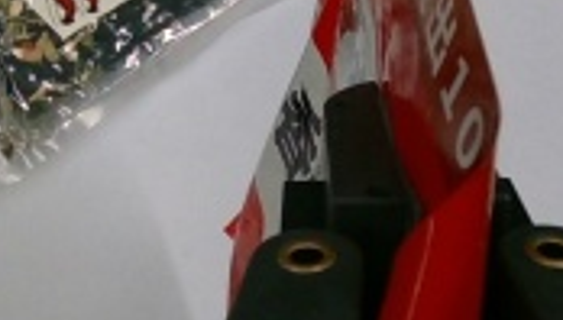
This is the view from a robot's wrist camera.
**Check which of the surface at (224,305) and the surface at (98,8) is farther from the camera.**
The surface at (98,8)

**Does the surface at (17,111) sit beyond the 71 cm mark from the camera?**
No

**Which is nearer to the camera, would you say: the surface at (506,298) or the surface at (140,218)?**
The surface at (506,298)

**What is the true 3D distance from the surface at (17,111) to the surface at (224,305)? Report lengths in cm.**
14.5 cm

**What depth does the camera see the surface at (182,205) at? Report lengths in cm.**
36.6 cm

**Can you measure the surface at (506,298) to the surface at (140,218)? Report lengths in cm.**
30.5 cm

